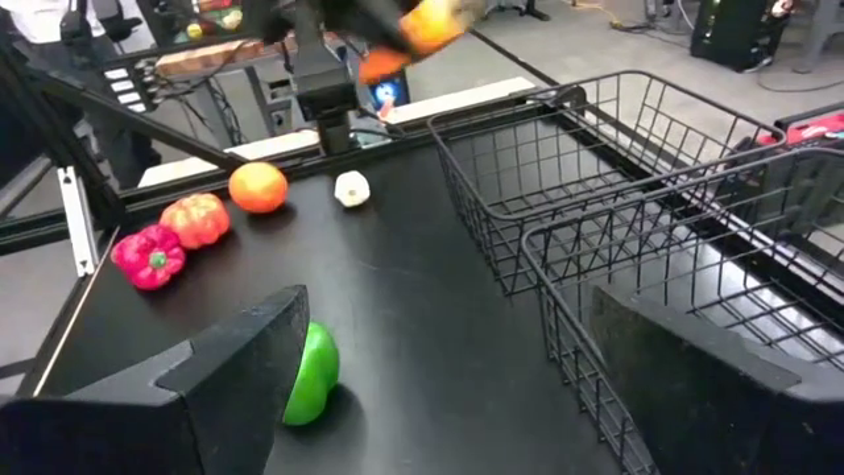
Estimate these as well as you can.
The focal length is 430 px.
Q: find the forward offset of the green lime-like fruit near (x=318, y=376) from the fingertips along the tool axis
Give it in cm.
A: Close to 17 centimetres.
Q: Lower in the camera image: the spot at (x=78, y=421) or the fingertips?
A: The spot at (x=78, y=421) is lower in the camera image.
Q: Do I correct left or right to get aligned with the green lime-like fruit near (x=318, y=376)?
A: Easy: left.
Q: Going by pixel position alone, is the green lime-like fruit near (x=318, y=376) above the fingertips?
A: No.
